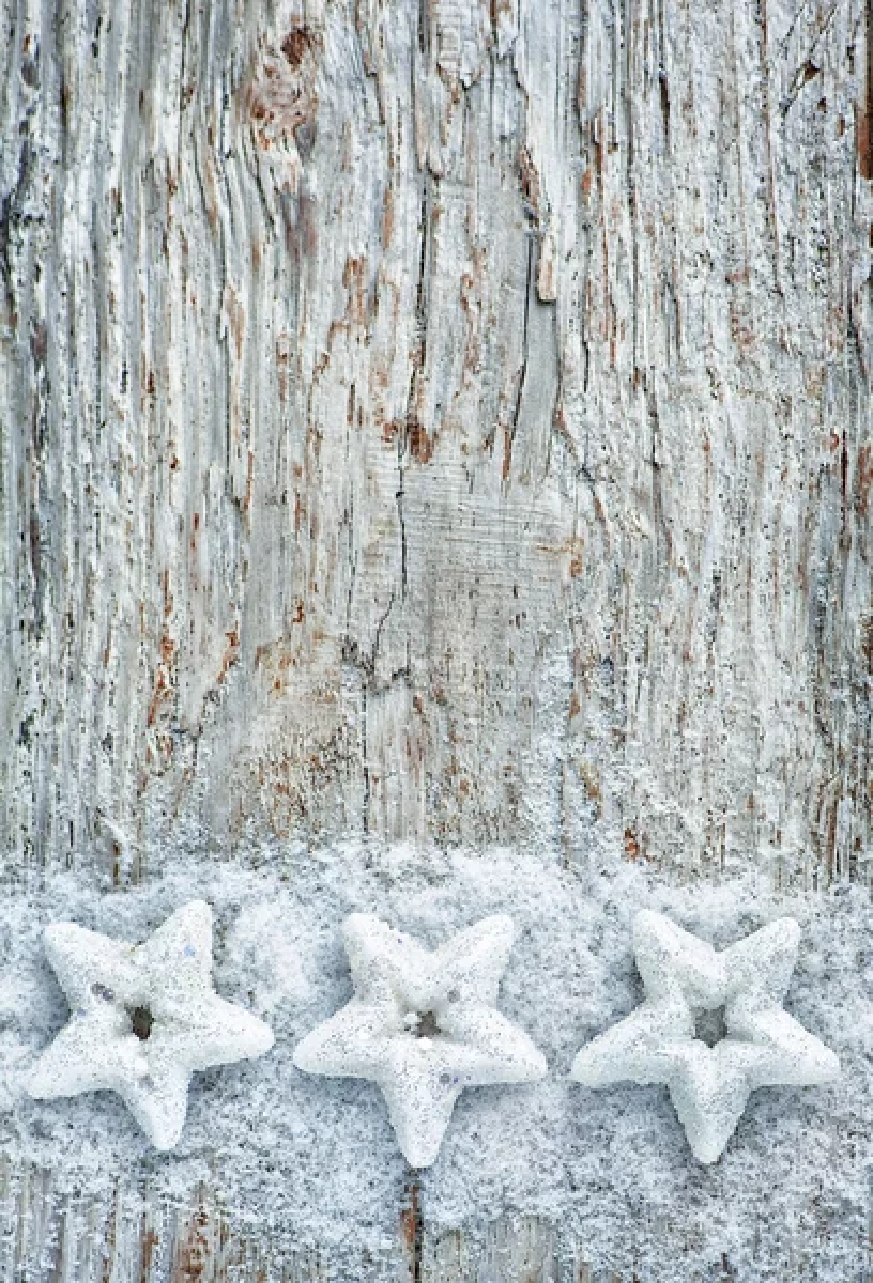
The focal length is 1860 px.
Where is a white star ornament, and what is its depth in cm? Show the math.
Location: (694, 1055)
Edge pixels: (585, 1085), (790, 978)
Size in the image = √((790 − 585)² + (1085 − 978)²) = 231 px
Physical size ≈ 3.9 cm
Distance = focal length × physical size / size in the image = 1860 × 3.9 / 231 = 31.4 cm
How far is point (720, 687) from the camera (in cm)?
33.1
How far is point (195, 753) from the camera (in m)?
0.328
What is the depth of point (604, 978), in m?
0.324
